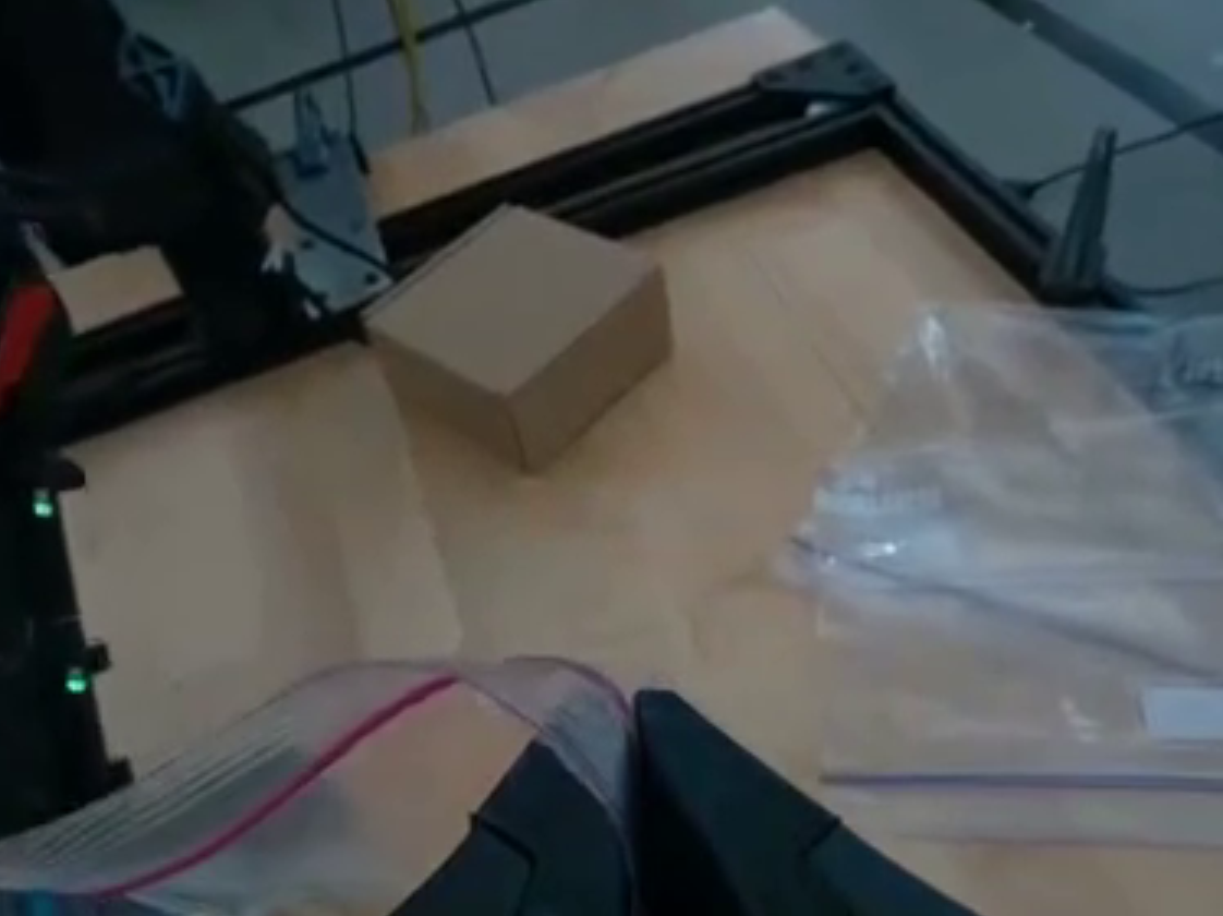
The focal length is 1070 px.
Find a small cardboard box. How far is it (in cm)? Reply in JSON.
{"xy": [521, 332], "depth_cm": 48.3}
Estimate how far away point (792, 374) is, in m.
0.501
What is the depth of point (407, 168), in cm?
68.7
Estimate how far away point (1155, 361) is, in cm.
42.8
